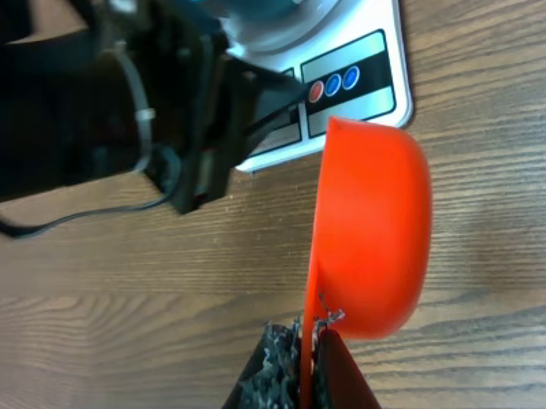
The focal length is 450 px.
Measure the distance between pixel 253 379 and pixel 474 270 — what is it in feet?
0.64

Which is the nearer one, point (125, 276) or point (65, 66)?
point (65, 66)

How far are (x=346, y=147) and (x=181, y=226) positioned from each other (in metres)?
0.33

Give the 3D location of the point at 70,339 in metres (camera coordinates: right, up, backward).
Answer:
(-0.222, -0.149, -0.518)

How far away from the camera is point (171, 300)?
405 mm

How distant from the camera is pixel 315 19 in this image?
0.966 feet

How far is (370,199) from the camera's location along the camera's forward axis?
0.313ft

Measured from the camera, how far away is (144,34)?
22.4 centimetres

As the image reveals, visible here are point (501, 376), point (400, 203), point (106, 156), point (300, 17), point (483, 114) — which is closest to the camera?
point (400, 203)

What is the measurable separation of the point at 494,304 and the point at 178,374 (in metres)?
0.27

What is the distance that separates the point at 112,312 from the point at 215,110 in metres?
0.33

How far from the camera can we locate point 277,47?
1.048 feet

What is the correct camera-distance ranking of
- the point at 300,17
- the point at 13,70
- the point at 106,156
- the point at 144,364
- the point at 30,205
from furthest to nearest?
the point at 30,205 > the point at 144,364 > the point at 300,17 > the point at 106,156 > the point at 13,70

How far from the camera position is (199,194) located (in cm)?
24.2

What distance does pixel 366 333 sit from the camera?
101 mm

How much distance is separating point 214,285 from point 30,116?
0.23 metres

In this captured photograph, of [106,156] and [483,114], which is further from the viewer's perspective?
[483,114]

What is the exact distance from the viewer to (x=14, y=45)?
6.65 inches

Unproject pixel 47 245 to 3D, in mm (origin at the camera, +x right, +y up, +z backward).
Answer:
(-288, -52, -600)

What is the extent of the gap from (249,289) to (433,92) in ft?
0.63

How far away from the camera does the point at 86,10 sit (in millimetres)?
172

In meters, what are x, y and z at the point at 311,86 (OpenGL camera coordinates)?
(0.027, 0.082, -0.306)

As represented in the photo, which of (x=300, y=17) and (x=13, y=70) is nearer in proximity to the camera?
(x=13, y=70)
